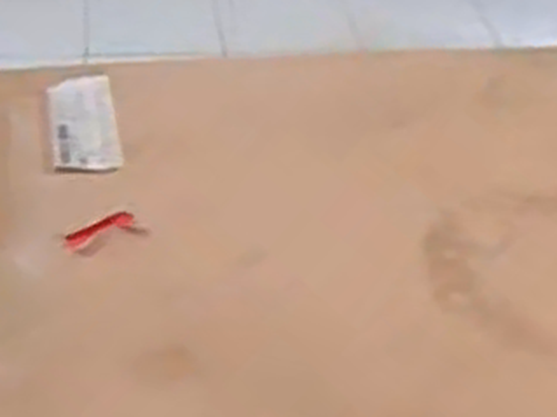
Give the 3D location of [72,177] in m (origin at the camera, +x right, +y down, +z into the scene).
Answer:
(-0.116, -0.017, 0.621)

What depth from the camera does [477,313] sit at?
0.558 meters

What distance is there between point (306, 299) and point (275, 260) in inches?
1.17

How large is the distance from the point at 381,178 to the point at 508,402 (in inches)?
6.22

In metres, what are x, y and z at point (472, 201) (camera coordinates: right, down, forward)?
(0.102, -0.005, 0.625)

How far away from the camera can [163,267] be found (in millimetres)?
566

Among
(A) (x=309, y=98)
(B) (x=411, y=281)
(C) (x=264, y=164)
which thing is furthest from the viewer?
(A) (x=309, y=98)

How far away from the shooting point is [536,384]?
20.76 inches

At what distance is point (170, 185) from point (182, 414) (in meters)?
0.150

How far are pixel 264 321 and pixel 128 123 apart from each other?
0.181m

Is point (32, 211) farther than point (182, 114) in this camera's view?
No

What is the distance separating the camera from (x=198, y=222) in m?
0.589

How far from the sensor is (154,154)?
2.095ft

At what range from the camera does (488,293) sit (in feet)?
1.869

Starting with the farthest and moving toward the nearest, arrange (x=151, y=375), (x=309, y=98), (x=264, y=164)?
(x=309, y=98) > (x=264, y=164) > (x=151, y=375)

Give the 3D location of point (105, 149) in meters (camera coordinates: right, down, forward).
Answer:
(-0.101, -0.035, 0.646)

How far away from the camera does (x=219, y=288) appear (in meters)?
0.560

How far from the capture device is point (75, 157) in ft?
2.074

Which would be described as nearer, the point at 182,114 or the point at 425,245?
the point at 425,245

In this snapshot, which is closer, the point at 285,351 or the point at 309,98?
the point at 285,351

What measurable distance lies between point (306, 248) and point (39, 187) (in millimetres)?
150

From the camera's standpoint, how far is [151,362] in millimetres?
523
